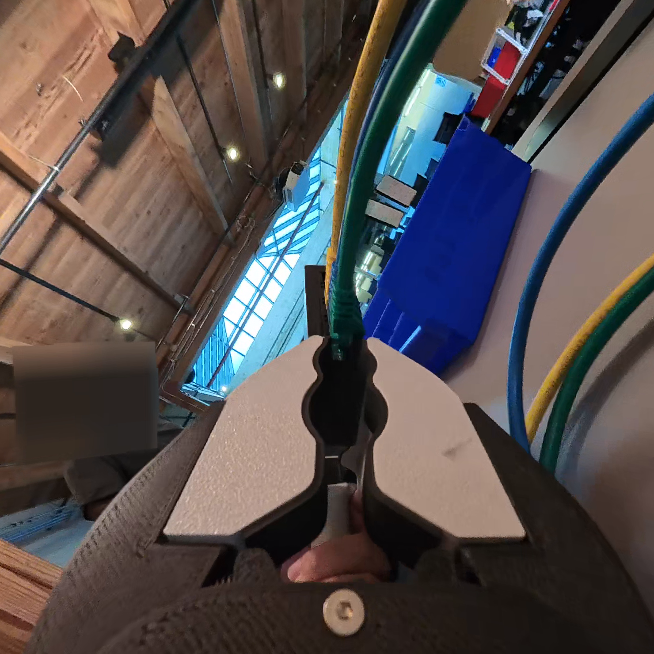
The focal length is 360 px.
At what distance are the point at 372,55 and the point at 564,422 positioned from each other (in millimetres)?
140

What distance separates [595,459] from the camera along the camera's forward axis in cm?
12.0

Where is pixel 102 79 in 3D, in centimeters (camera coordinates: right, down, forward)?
(-172.1, -189.3, 308.5)

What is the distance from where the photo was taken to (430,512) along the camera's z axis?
0.063 metres

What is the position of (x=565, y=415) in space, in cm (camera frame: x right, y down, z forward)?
(9.6, 3.6, 13.4)

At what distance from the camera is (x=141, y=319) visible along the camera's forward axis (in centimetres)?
489.1

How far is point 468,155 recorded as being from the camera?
0.408 meters

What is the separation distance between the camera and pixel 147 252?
176.25 inches

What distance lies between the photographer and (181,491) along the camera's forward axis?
0.228 ft

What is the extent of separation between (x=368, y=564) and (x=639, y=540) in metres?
0.134

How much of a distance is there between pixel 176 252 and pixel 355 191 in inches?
213.89

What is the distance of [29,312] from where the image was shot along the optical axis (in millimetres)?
3305

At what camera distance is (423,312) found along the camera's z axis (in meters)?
0.311

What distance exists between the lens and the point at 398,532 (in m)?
0.066

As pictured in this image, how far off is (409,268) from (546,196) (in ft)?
0.474

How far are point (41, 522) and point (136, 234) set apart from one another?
10.979 ft

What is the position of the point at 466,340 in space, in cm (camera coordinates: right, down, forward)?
(12.8, 1.3, 31.6)

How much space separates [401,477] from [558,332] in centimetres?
16.6
